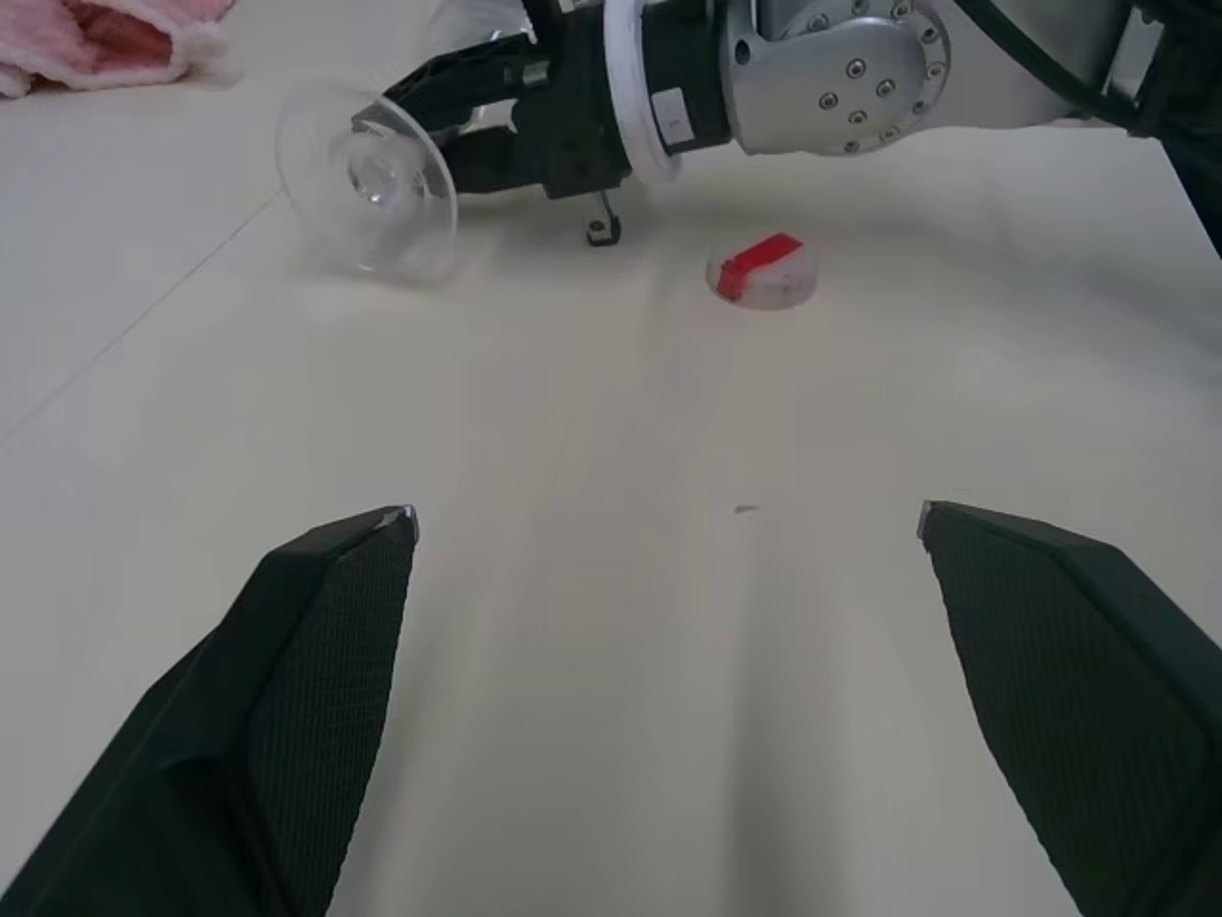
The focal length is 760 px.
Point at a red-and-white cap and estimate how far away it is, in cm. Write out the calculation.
Position in the image: (762, 270)
Edge pixels: (716, 295), (816, 258)
Apparent span = √((816 − 716)² + (295 − 258)²) = 107 px
Physical span ≈ 3.9 cm
Distance = focal length × physical span ÷ apparent span = 760 × 3.9 ÷ 107 = 27.7 cm
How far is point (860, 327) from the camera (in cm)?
27.2
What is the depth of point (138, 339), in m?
0.263
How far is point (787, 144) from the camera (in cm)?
25.3
